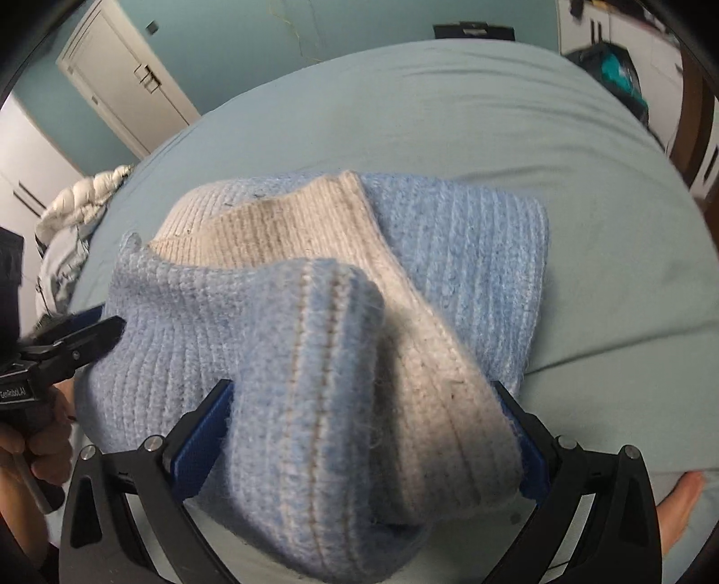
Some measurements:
(1) Is it pixel (271, 249) or pixel (233, 86) that's closer to the camera?
Solution: pixel (271, 249)
(2) Say the depth of pixel (542, 239). Report lengths in cm. Number only.
Solution: 12.8
(3) Quick one: pixel (499, 272) nearer the lens than pixel (511, 443)? True or false?
Solution: false
(4) Which one's further back, pixel (263, 223) or pixel (436, 105)?
Solution: pixel (436, 105)
